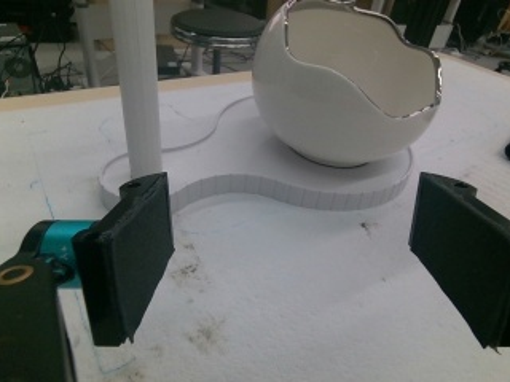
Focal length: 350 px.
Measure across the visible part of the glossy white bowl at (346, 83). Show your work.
Real span ≈ 12.1 cm
Edge pixels: (255, 60), (433, 113)
Span in the image = √((433 − 255)² + (113 − 60)²) = 186 px
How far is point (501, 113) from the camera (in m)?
0.432
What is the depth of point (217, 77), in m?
0.436
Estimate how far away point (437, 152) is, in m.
0.327
